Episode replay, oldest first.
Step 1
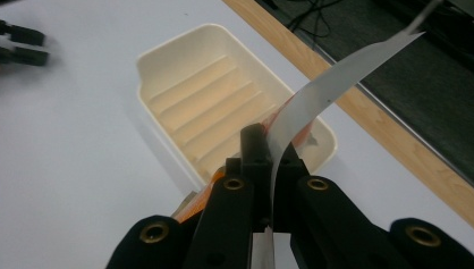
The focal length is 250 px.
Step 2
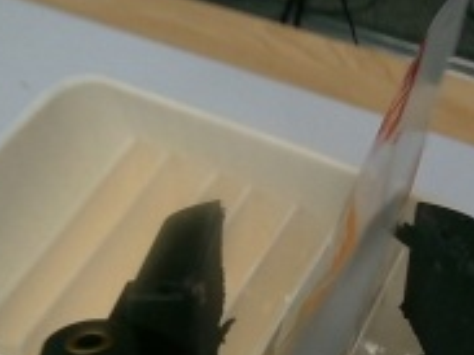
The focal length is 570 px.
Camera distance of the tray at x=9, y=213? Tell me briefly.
11.7in.

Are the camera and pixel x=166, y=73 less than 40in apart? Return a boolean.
True

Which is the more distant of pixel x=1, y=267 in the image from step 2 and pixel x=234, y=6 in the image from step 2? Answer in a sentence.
Pixel x=234, y=6 in the image from step 2 is the more distant one.

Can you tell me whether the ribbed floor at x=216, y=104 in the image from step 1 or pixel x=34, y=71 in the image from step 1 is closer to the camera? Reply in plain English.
The ribbed floor at x=216, y=104 in the image from step 1, I think.

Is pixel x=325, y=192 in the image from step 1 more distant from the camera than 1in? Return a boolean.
True

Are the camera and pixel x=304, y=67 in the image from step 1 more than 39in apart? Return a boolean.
False

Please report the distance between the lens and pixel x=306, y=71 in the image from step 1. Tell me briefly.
Roughly 18.4in from the viewpoint.

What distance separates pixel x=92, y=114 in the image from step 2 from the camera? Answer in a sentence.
The depth is 12.6in.

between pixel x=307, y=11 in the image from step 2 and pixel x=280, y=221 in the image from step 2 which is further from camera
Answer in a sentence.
Pixel x=307, y=11 in the image from step 2 is more distant.

